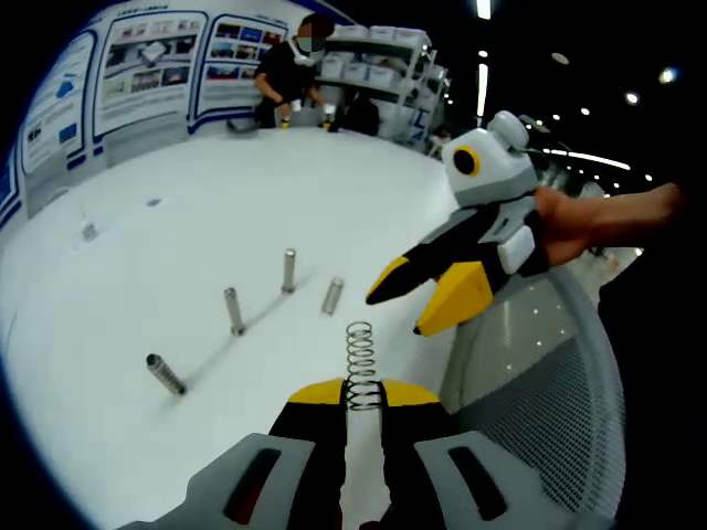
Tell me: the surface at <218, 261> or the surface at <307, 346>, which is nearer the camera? the surface at <307, 346>
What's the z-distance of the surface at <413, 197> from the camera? 0.650 meters
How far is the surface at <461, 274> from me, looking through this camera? 0.123 meters
